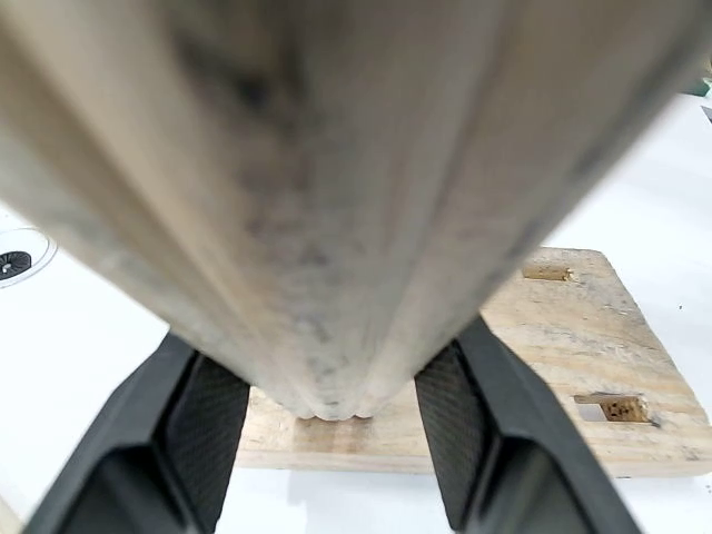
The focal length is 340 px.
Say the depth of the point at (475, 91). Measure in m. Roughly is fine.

0.03 m

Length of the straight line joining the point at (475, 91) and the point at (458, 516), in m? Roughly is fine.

0.07 m

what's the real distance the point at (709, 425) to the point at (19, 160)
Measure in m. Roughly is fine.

0.20 m

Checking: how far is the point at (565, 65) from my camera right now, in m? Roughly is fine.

0.03 m

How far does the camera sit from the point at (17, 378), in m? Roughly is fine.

0.17 m

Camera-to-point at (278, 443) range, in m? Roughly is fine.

0.11 m

